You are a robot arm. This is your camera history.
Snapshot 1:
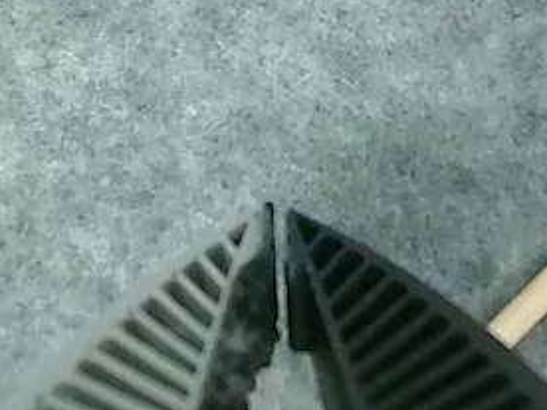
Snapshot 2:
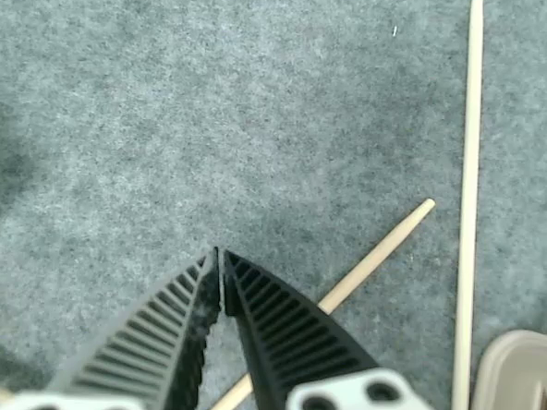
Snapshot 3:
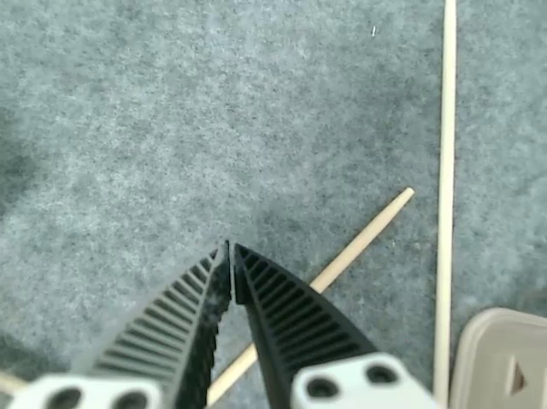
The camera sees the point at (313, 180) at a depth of 16.4 centimetres.
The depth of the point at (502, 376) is 14.1 centimetres.
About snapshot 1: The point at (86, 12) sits 16.0 centimetres from the camera.
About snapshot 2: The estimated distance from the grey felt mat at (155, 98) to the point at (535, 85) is 16.1 centimetres.
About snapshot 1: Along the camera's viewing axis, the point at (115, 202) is 16.0 centimetres out.
